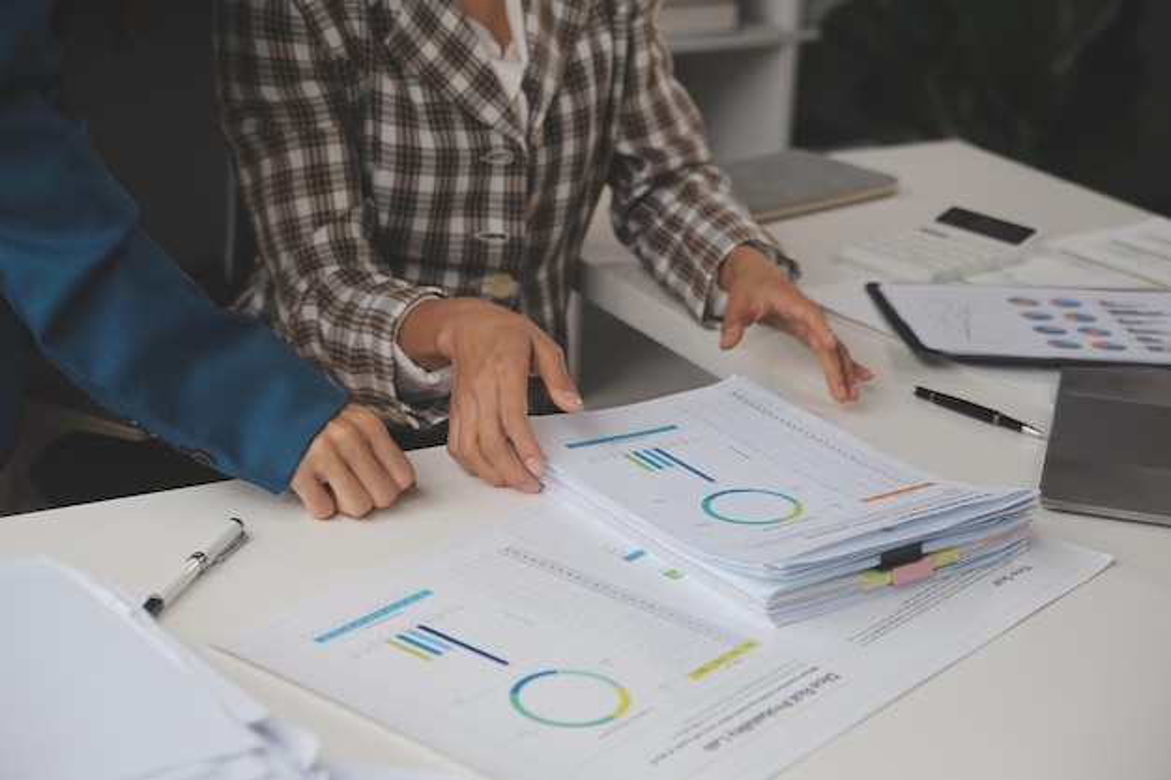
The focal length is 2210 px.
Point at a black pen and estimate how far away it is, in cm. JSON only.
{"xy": [977, 412], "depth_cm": 169.2}
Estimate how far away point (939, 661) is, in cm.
134.6
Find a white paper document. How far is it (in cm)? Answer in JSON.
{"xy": [773, 496], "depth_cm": 147.8}
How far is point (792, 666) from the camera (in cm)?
133.1
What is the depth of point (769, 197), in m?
2.226
